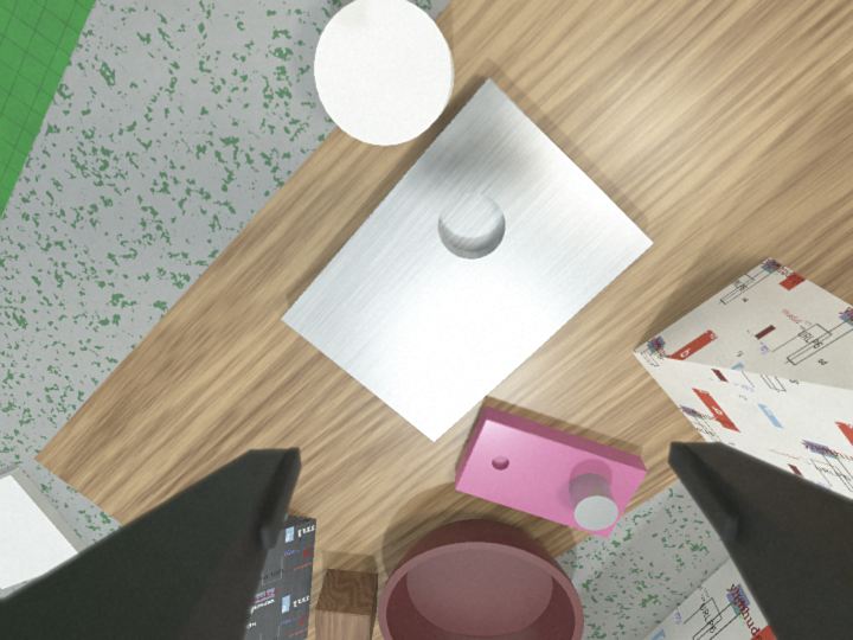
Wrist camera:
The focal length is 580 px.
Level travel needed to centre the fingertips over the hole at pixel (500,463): 118 mm
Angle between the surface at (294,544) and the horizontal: 38 deg
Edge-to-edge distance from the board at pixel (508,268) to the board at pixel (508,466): 10 mm
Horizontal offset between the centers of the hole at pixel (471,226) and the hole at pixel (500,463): 122 mm
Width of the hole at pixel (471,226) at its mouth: 29 mm
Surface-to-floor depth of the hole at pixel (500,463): 4 mm
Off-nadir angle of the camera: 23 deg
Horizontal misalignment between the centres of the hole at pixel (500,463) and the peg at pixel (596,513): 48 mm
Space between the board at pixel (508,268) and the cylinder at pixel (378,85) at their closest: 5 mm
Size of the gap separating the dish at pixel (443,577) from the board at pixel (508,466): 13 mm
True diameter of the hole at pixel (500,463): 9 mm
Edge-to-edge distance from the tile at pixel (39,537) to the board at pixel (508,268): 197 mm
